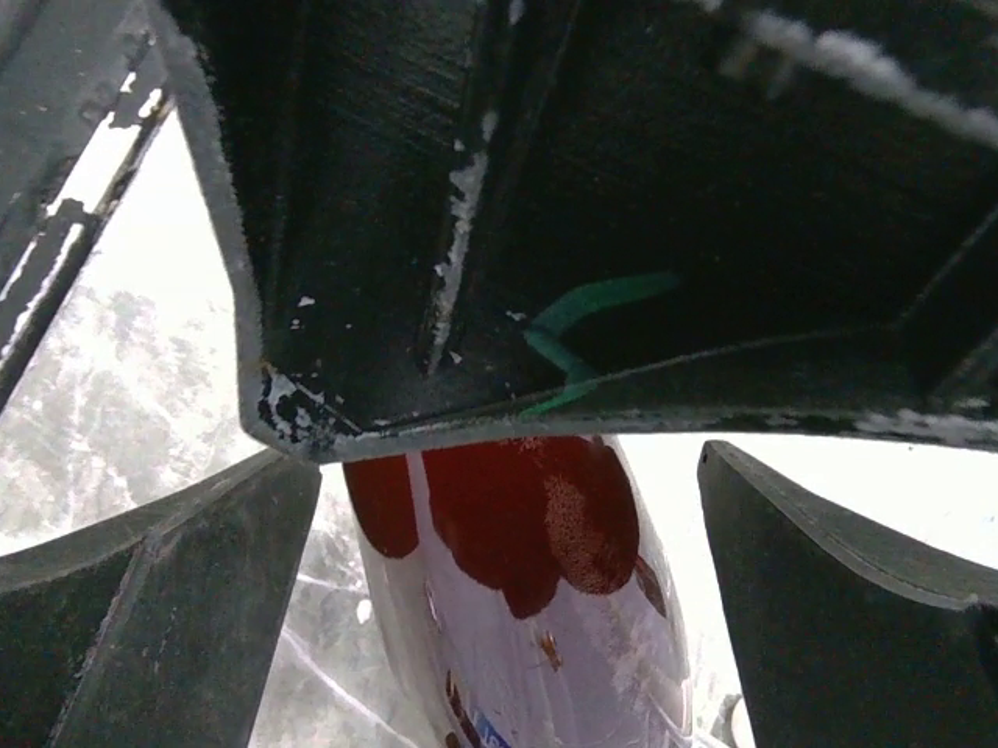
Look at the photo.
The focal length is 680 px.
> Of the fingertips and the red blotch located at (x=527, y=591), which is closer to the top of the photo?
the fingertips
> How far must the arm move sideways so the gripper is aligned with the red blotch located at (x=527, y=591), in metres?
right by 0.006 m
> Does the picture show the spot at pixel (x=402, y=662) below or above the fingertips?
below
